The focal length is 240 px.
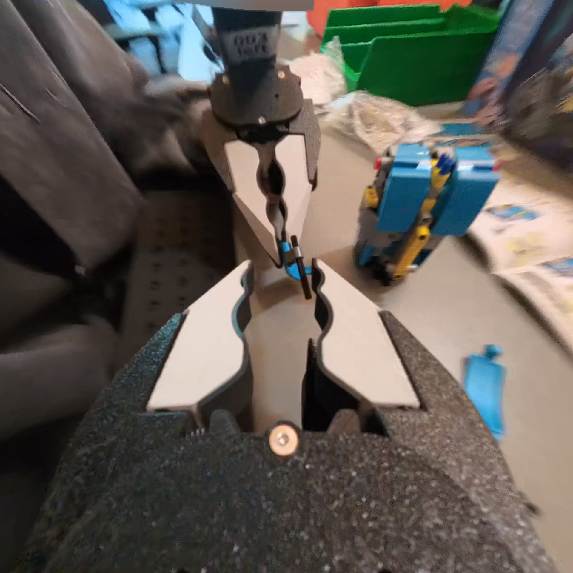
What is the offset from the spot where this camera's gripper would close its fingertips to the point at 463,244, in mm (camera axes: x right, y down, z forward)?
(197, -31, 115)

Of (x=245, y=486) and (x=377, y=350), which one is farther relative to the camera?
(x=377, y=350)

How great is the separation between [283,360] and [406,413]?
0.477ft

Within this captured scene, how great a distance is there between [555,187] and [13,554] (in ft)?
1.956

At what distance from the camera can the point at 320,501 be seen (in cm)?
4.3

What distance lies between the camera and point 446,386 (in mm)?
66

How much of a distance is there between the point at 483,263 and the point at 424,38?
37.9cm

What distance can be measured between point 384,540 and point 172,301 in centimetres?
20.7

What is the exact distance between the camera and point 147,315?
202mm

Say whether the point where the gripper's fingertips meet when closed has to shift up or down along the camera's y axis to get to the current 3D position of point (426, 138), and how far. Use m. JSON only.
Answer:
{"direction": "up", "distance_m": 0.229}

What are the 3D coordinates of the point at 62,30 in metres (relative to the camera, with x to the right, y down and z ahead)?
(-0.200, -0.228, 0.214)

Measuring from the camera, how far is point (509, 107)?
376 millimetres

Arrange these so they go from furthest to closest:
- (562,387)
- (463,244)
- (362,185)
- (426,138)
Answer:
(426,138) → (362,185) → (463,244) → (562,387)

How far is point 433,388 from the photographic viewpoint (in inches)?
2.59

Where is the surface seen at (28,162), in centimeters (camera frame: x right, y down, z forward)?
(-17.9, -8.6, 16.7)

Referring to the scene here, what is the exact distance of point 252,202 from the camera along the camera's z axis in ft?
0.588

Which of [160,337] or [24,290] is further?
[24,290]

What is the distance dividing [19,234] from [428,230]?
274 mm

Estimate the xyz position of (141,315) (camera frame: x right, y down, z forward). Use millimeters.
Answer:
(-122, 24, 202)

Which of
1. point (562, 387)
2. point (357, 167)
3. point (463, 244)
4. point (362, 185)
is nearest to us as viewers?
point (562, 387)

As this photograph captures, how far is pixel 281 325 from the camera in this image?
0.217m

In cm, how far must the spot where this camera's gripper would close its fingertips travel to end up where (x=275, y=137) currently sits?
11.9

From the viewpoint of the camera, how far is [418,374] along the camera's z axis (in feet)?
0.229

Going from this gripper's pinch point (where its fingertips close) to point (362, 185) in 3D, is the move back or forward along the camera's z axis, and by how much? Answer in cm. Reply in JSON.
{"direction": "forward", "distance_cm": 17.8}

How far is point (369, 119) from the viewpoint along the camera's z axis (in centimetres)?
36.0

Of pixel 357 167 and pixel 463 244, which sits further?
pixel 357 167

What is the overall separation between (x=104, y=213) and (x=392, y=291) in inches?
10.93
